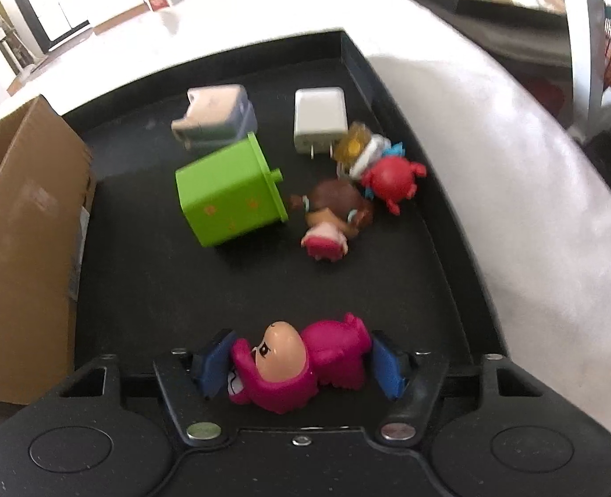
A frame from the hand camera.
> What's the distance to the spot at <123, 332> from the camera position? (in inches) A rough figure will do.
about 6 in
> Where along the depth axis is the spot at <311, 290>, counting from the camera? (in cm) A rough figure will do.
about 16 cm
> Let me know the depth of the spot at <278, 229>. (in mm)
about 176 mm
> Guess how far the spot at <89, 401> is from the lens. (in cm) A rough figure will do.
about 6 cm
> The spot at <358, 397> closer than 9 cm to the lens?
no
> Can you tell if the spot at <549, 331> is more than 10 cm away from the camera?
yes
